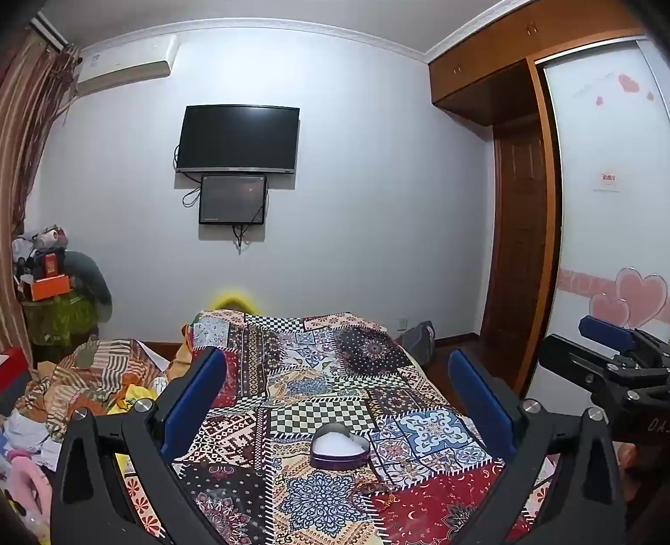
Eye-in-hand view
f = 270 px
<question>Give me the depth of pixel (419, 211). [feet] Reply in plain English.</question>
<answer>Approximately 6.2 feet.</answer>
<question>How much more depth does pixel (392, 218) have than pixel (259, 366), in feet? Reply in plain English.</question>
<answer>Around 3.5 feet deeper.</answer>
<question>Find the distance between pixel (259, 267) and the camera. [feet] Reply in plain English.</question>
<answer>Looks like 5.3 feet.</answer>
